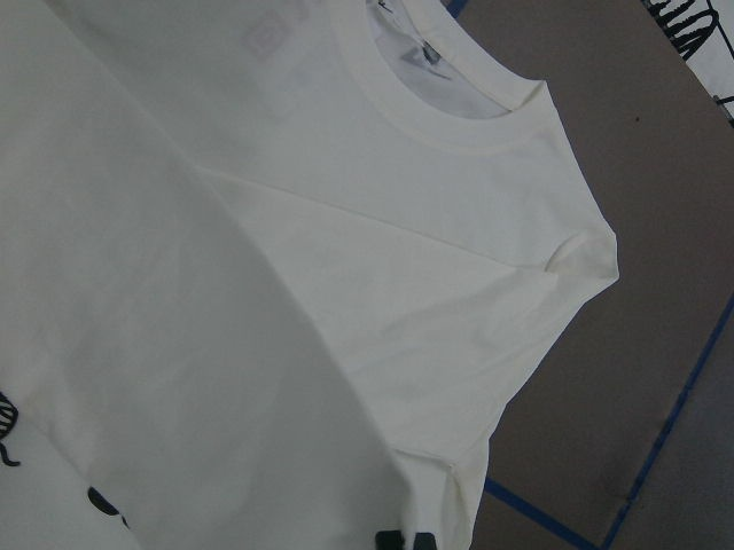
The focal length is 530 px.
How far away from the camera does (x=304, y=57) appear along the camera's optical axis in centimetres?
32.5

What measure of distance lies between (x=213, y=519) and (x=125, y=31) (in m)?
0.249

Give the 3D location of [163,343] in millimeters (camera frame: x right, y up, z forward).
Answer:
(-76, -24, 198)

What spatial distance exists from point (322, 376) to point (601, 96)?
35.6 centimetres

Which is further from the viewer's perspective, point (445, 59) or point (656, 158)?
point (656, 158)

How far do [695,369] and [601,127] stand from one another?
25.0 cm

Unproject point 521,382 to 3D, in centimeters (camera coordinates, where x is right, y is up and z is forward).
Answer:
(11.9, -8.1, 41.5)

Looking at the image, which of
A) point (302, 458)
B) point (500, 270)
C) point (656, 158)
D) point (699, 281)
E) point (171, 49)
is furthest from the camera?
point (699, 281)

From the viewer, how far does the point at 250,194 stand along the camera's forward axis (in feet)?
1.042

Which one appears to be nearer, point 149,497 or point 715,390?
point 149,497

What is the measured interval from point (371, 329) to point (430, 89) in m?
0.167

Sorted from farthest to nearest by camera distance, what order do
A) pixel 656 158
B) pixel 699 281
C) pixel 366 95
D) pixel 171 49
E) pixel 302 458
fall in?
pixel 699 281 > pixel 656 158 > pixel 366 95 > pixel 171 49 > pixel 302 458

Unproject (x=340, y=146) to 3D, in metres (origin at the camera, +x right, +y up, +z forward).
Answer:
(-0.017, 0.084, 0.338)

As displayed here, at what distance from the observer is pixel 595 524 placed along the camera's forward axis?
461 mm

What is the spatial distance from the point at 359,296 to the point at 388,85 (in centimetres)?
13.9

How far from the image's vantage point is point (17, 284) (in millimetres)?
201

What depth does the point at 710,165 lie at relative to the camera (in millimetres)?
486

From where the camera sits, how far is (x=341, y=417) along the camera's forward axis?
18.9cm

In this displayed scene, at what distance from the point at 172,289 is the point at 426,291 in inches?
8.12

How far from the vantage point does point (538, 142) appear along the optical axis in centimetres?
40.2

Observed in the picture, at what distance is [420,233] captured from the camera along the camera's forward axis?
36.7 centimetres

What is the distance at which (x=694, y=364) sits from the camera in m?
0.499
